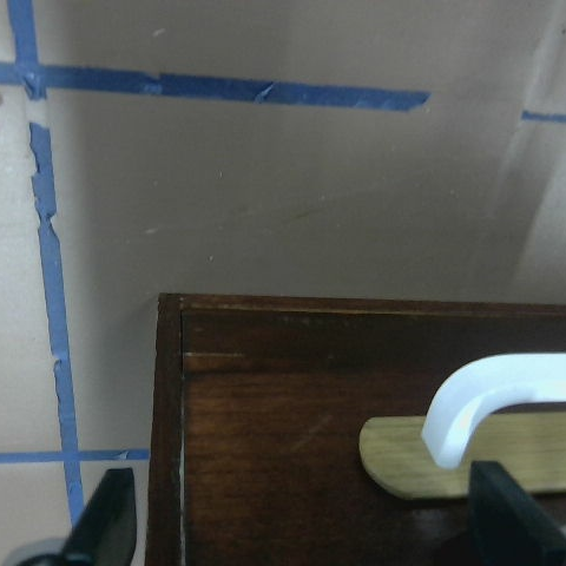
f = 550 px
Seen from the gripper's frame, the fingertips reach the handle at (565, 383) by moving 10.3 cm right, 1.6 cm up and 4.6 cm forward.
